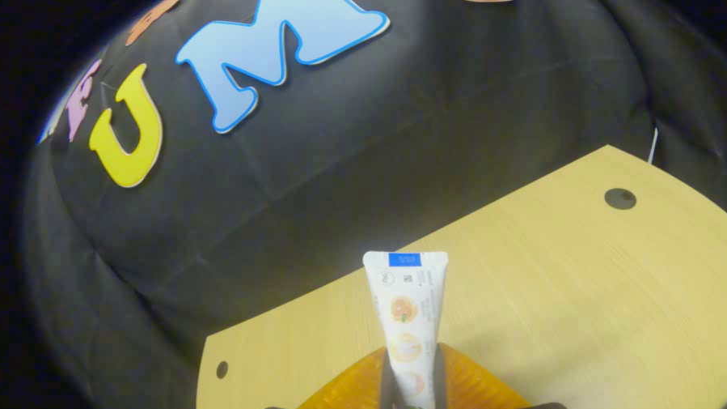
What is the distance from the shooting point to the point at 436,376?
0.313 feet

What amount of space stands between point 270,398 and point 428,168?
508mm

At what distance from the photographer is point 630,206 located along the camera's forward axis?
232mm

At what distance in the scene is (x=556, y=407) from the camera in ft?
0.14

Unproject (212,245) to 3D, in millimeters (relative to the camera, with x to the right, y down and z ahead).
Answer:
(-326, 83, 478)

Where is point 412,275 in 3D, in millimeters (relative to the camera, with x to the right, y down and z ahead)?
(23, 38, 118)

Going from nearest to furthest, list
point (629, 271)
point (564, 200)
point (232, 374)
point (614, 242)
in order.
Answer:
1. point (629, 271)
2. point (614, 242)
3. point (564, 200)
4. point (232, 374)

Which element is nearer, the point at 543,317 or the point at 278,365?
the point at 543,317

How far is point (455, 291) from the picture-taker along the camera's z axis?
0.31m

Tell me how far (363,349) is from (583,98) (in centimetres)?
65.3

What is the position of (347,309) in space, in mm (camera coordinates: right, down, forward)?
(-31, 190, 388)

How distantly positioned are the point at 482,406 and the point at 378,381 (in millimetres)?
50

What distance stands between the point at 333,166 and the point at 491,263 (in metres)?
0.29

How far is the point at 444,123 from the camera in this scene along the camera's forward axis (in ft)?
1.24

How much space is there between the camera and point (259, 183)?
42.5cm

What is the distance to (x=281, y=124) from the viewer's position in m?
0.39

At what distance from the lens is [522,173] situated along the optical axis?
410 millimetres

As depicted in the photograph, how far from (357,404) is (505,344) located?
22.5 centimetres

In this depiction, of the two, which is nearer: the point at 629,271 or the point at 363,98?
the point at 629,271

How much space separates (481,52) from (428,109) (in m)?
0.15

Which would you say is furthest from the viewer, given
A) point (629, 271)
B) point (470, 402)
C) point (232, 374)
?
point (232, 374)

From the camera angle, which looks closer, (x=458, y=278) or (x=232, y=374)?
(x=458, y=278)

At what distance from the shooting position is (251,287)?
520 millimetres
